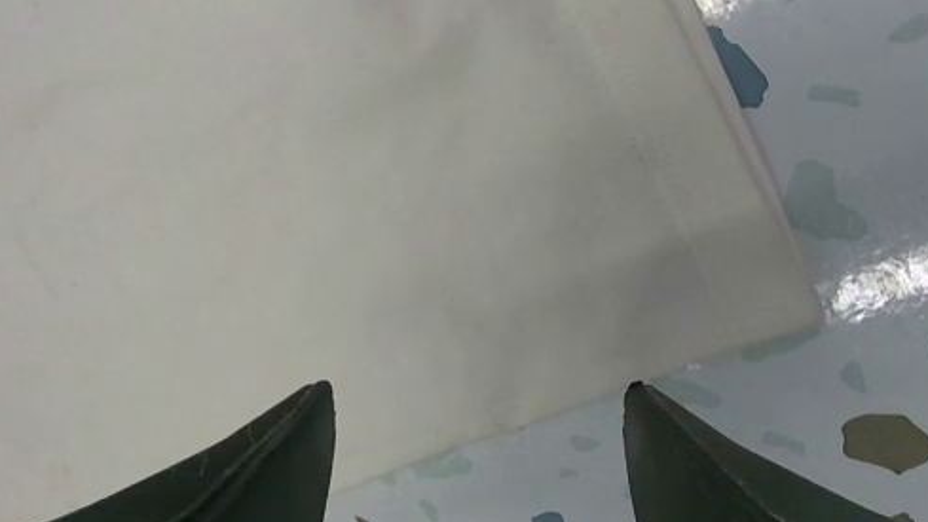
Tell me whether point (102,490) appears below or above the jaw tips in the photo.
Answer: In the photo, point (102,490) is below the jaw tips.
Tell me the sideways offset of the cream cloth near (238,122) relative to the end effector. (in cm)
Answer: Measured left/right from the fingertips, the cream cloth near (238,122) sits 7.0 centimeters to the left.
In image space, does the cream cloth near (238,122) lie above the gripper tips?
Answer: Yes.
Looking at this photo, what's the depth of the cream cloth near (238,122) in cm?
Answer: The depth at the cream cloth near (238,122) is 21.7 centimeters.
